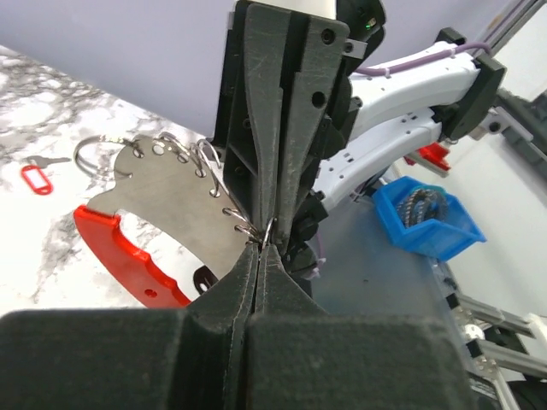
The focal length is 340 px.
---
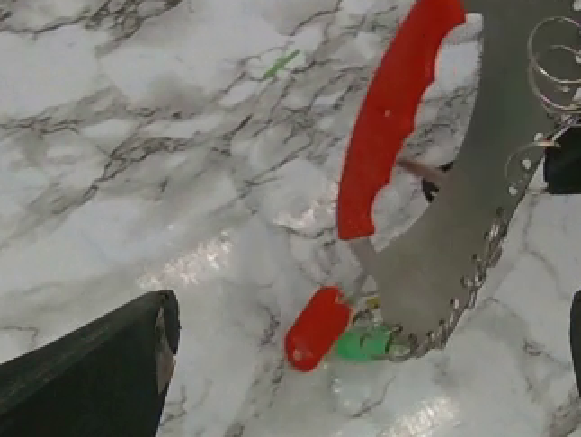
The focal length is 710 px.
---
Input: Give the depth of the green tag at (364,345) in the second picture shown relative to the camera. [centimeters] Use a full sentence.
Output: The camera is separated from the green tag at (364,345) in the second picture shown by 31.8 centimetres.
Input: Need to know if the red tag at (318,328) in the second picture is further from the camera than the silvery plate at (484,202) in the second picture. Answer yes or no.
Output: yes
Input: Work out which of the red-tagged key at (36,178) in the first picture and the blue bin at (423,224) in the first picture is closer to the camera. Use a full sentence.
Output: Comparing how far the red-tagged key at (36,178) in the first picture and the blue bin at (423,224) in the first picture are from the camera, the nearer is the red-tagged key.
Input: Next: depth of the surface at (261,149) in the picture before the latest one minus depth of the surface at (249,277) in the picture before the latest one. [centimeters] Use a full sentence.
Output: Subtracting the depth of the surface at (249,277) in the picture before the latest one from that of the surface at (261,149) in the picture before the latest one gives 5.9 centimetres.
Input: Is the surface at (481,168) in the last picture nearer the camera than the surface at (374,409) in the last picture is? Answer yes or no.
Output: yes
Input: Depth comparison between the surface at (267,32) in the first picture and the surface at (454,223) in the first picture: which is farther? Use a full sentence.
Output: Ranking the surface at (267,32) in the first picture and the surface at (454,223) in the first picture by depth, the farther comes out as the surface at (454,223) in the first picture.
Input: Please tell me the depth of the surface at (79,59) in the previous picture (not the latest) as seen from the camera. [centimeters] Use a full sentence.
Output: The surface at (79,59) in the previous picture (not the latest) has a depth from the camera of 62.8 centimetres.
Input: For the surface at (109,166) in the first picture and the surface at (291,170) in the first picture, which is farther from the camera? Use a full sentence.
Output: Between the surface at (109,166) in the first picture and the surface at (291,170) in the first picture, the greater distance from the camera belongs to the surface at (109,166) in the first picture.
